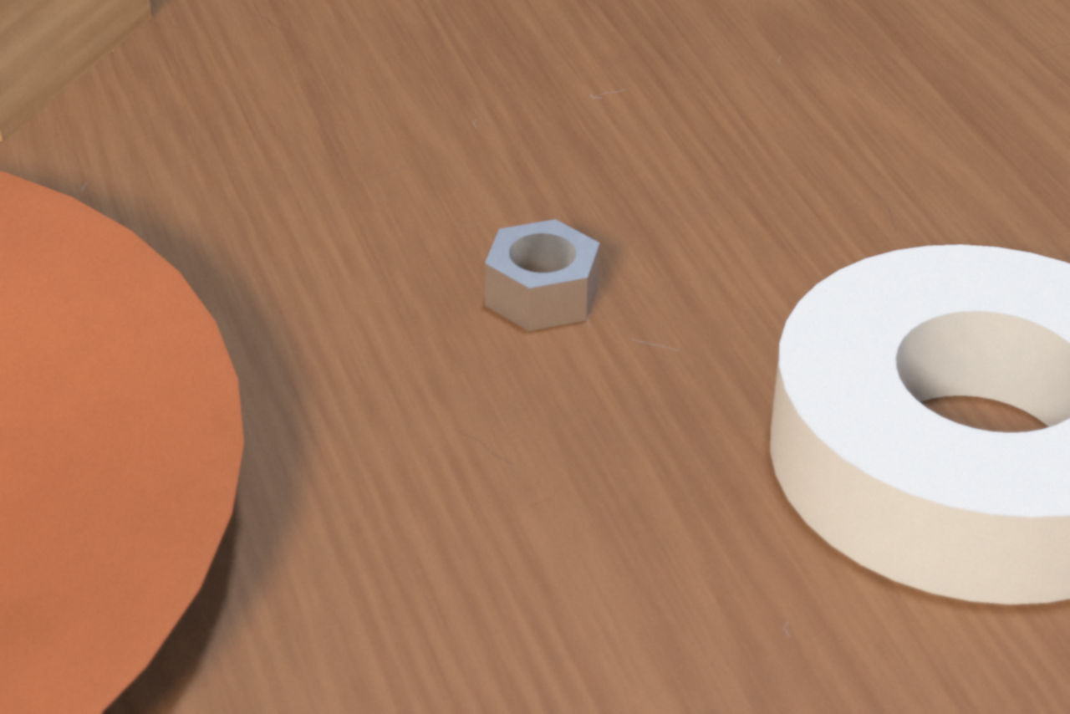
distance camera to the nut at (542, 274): 14 inches
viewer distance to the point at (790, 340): 13 inches
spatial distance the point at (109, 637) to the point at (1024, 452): 6 inches
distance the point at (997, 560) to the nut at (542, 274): 4 inches
